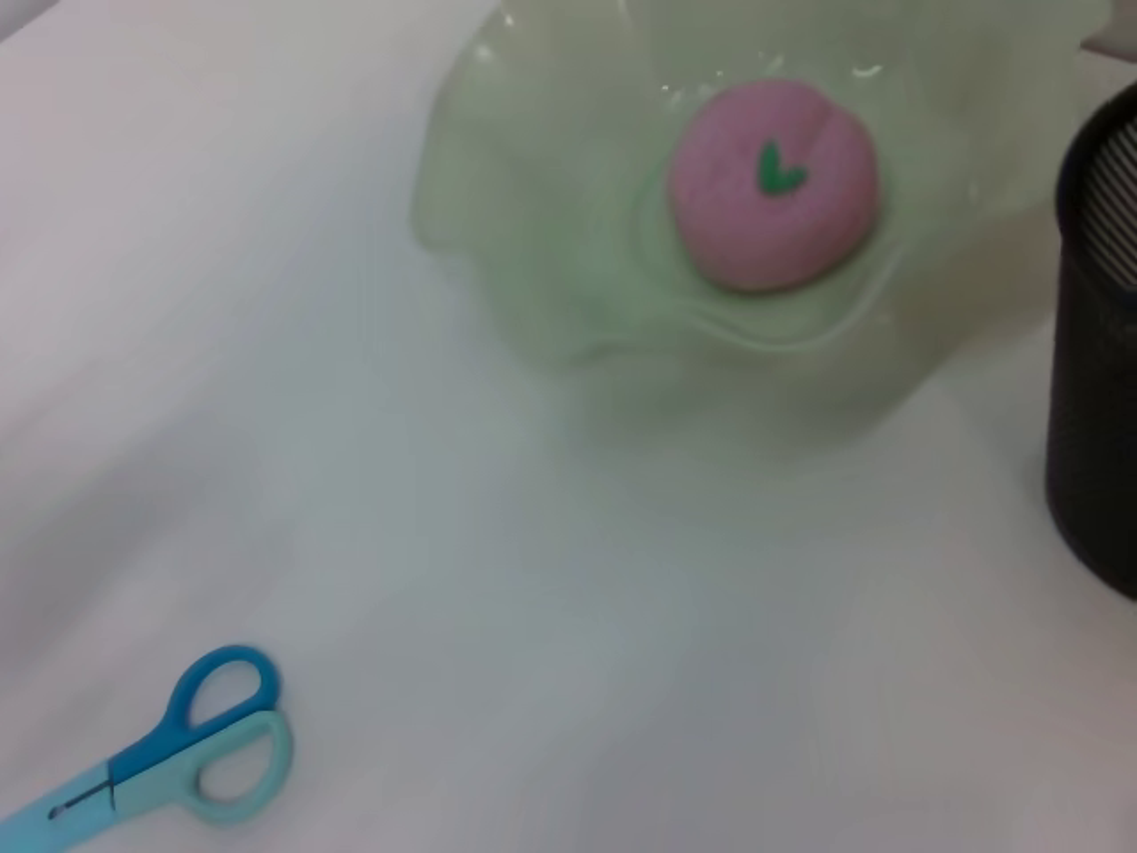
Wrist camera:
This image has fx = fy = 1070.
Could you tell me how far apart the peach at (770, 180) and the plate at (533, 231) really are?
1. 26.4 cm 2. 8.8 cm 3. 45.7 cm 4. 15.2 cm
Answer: 2
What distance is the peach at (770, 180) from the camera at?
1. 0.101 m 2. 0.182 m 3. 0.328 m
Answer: 3
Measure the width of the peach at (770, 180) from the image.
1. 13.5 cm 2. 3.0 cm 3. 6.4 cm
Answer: 3
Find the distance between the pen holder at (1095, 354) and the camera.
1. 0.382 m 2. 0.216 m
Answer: 2
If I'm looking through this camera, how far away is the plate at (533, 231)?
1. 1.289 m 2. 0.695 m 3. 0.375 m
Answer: 3
